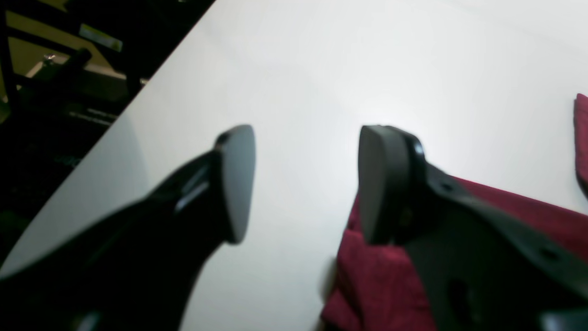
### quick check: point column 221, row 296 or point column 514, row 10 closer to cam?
point column 221, row 296

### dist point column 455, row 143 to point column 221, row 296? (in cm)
23.7 centimeters

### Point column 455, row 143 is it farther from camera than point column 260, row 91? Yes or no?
no

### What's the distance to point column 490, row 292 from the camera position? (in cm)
5.9 centimeters

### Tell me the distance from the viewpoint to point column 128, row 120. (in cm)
30.7 centimeters

